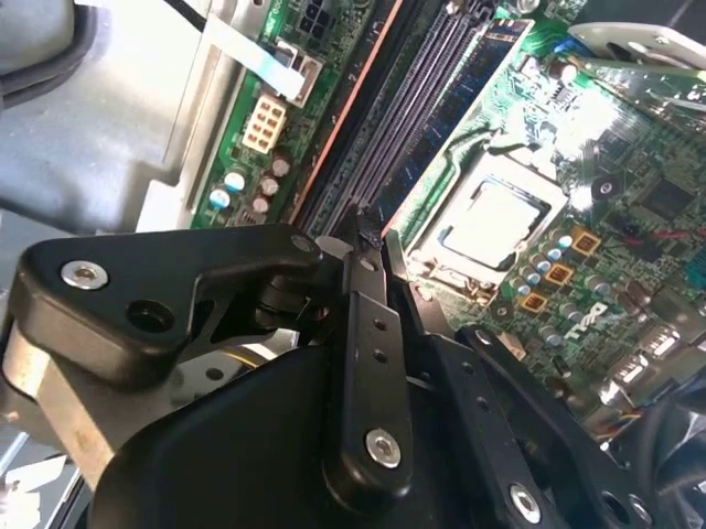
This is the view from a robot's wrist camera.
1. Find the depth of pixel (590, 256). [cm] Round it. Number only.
21
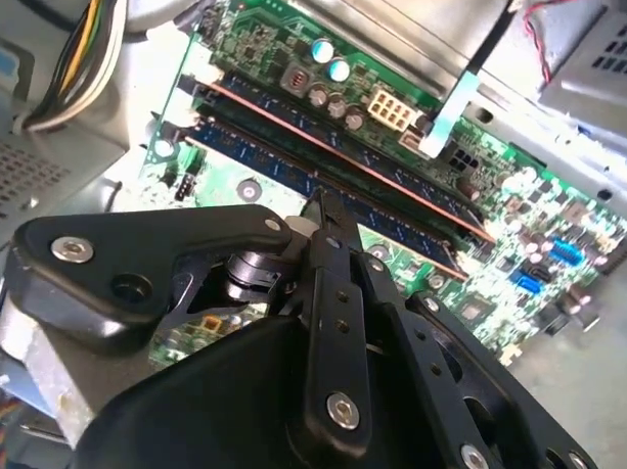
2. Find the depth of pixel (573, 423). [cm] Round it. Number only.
21
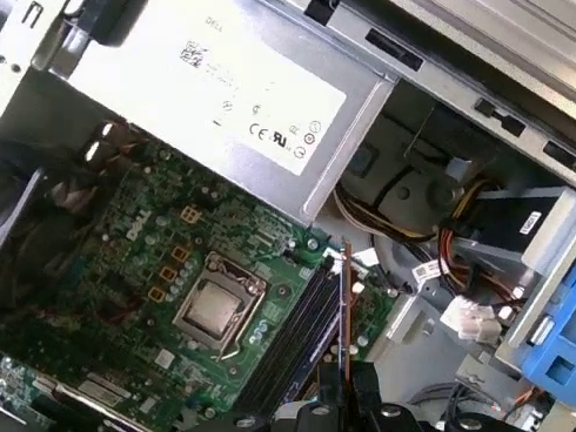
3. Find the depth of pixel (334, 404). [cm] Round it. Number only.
12
